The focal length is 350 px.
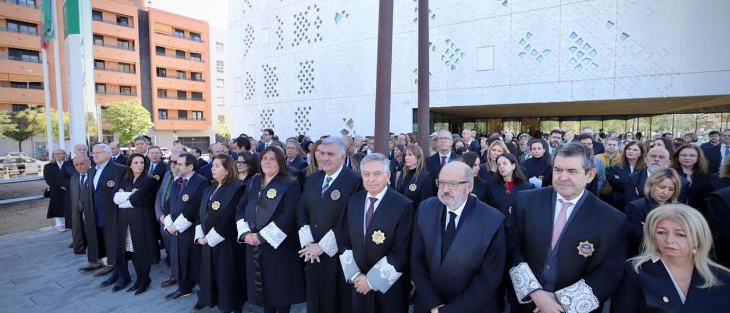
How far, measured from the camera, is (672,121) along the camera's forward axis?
20.1 m

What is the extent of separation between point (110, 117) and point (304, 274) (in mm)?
41158

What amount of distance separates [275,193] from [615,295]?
3.17 meters

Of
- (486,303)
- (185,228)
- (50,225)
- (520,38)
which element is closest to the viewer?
(486,303)

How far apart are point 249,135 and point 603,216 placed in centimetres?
2309

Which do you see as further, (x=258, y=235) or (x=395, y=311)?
(x=258, y=235)

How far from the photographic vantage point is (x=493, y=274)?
8.46ft

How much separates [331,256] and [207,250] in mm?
1633

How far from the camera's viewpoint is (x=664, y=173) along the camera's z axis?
10.1 feet

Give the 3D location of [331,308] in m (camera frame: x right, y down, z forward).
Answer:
(-0.34, 1.53, 3.55)

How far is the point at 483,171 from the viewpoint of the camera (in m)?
5.44

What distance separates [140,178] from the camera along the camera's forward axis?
5133 millimetres

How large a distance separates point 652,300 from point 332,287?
256cm

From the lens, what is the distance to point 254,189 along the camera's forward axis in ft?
13.3

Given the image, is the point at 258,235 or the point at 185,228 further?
the point at 185,228

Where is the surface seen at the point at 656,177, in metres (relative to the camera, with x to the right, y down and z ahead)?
(2.57, 0.19, 3.10)

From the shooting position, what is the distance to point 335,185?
370 centimetres

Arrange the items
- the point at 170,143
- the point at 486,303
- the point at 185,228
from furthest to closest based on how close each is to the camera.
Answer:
the point at 170,143
the point at 185,228
the point at 486,303

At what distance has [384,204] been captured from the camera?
3.10 m

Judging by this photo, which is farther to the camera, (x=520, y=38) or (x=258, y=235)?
(x=520, y=38)

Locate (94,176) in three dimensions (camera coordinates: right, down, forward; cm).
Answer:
(-418, 30, 543)

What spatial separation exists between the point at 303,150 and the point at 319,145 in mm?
4851

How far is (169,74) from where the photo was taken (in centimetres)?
4338
